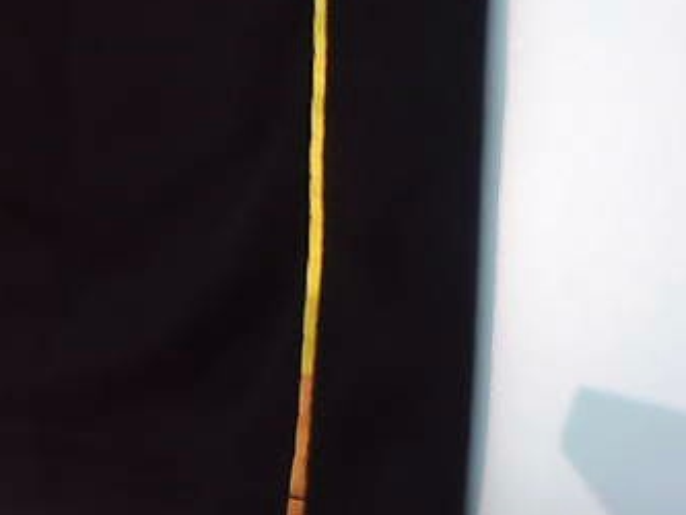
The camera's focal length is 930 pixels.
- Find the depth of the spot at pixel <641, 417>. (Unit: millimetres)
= 133
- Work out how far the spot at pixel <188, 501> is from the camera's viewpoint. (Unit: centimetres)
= 18.5
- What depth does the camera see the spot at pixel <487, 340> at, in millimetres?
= 147
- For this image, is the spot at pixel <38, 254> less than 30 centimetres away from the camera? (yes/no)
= Yes
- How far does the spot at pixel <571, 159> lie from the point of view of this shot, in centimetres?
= 13.4
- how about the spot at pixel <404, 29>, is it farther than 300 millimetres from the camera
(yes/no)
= No
